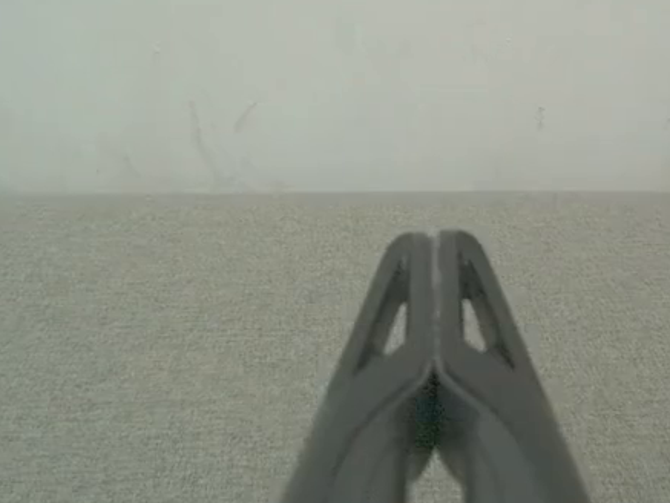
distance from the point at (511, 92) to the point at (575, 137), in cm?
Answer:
approx 6.7 cm
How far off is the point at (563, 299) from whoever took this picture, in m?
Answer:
Roughly 0.329 m from the viewpoint.
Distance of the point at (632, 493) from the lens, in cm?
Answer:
The depth is 24.6 cm.
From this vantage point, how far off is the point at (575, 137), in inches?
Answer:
The point at (575, 137) sits about 22.3 in away.
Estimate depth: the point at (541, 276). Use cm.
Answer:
Roughly 34.7 cm.
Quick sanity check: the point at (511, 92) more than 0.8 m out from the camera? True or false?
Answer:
False
